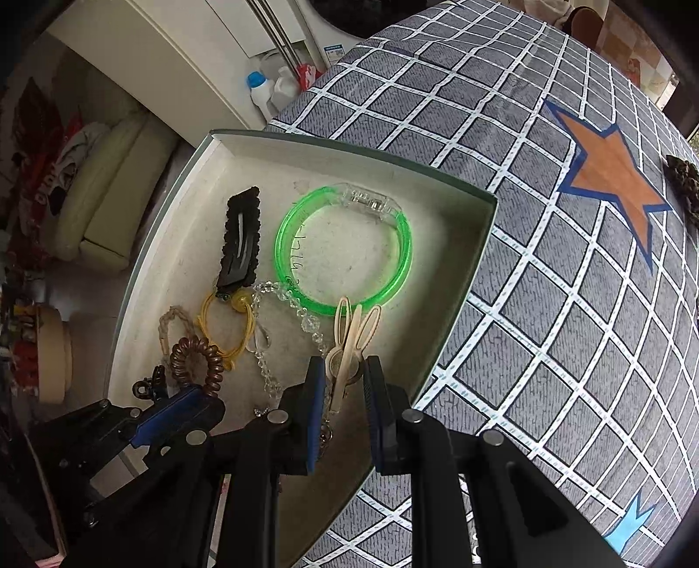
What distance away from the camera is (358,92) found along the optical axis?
0.17 metres

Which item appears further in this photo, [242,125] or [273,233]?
[242,125]

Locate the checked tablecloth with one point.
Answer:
(545, 284)

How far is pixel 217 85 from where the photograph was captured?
0.56 m

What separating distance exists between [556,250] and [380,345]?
124mm

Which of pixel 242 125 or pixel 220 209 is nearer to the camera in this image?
pixel 220 209

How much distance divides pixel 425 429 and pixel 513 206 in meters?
0.14

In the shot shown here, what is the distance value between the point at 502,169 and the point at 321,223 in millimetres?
125

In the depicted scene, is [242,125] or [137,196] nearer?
[242,125]

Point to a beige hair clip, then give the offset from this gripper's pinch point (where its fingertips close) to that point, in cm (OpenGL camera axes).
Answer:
(356, 333), offset (0.6, 1.9, -0.3)

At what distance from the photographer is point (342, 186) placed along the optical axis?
0.15m

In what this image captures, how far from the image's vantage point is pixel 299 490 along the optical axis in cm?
13.7

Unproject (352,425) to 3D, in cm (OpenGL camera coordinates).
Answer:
(0.6, -7.0, -13.6)

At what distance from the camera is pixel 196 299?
0.586 feet

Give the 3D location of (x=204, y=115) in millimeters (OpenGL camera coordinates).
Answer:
(-466, 618, -662)

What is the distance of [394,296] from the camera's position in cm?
14.1

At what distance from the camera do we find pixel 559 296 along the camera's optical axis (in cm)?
11.9

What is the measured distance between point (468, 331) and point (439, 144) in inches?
4.92

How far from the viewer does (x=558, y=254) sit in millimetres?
123

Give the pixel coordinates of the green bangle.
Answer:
[344,250]
